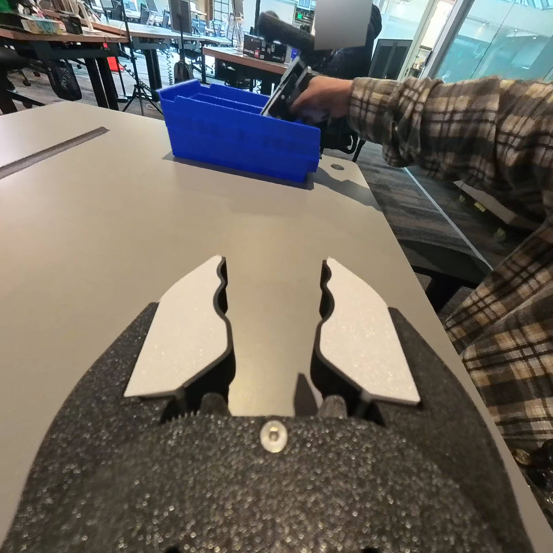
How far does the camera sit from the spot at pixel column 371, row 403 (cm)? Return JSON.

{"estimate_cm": 6.1}

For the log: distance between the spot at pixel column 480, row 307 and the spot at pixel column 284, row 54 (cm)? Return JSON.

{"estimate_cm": 196.3}

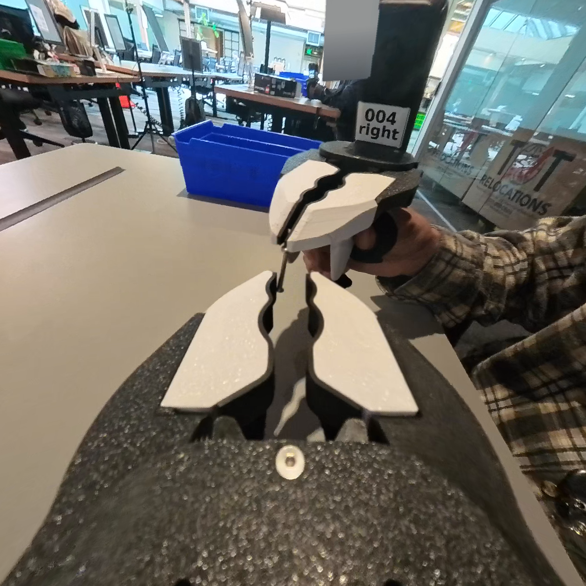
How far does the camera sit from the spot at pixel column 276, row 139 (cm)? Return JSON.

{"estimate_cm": 59.4}

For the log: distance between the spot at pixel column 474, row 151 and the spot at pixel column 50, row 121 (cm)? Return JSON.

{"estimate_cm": 520.1}

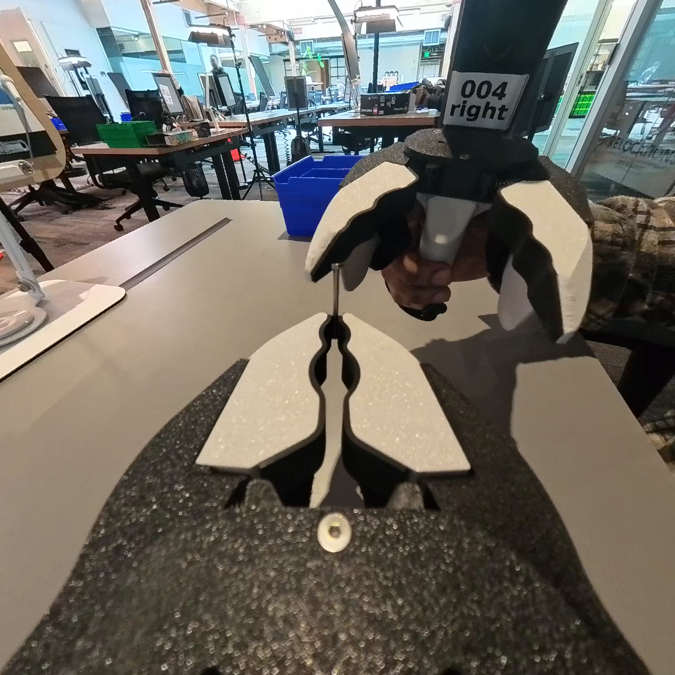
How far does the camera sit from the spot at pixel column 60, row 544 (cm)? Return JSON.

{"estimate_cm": 17.5}

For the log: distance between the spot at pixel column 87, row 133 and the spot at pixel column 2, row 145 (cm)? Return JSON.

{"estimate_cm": 314.7}

